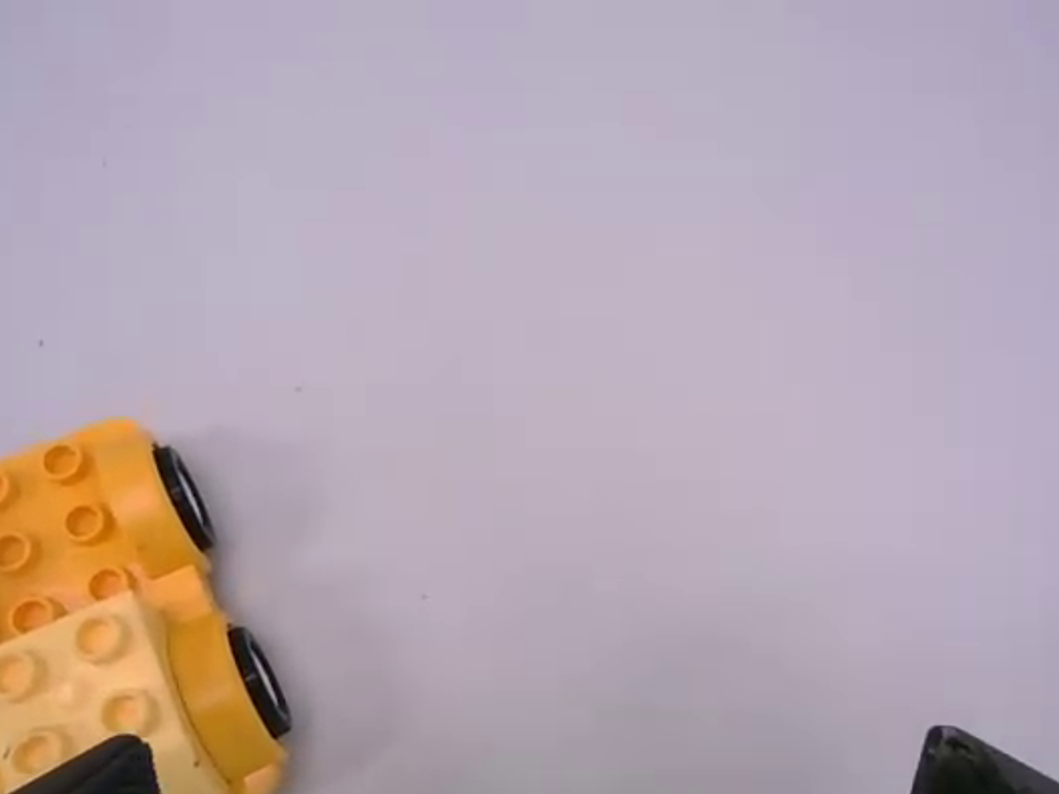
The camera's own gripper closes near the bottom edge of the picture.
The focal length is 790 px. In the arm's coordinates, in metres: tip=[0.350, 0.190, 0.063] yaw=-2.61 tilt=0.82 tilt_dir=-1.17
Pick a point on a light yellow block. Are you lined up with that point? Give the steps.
Light yellow block: at (77, 682)
Where the gripper would land if lowered vertically: (480, 781)
Error right in the picture ≈ -0.079 m
Error up in the picture ≈ 0.017 m
Picture right, in the arm's axes = (cos(yaw), sin(yaw)) = (cos(-2.61), sin(-2.61)) = (-0.862, -0.507)
Picture up, in the arm's axes = (-sin(yaw), cos(yaw)) = (0.507, -0.862)
Move = error right × picture right + error up × picture up = -0.079 × (-0.862, -0.507) + 0.017 × (0.507, -0.862) = (0.077, 0.025) m
Target = tip + move = (0.350, 0.190) + (0.077, 0.025) = (0.427, 0.215) m
Length of the move = √(0.077² + 0.025²) = 0.081 m
Lined up (within 0.02 m)? 0.081 ≥ 0.02, so no
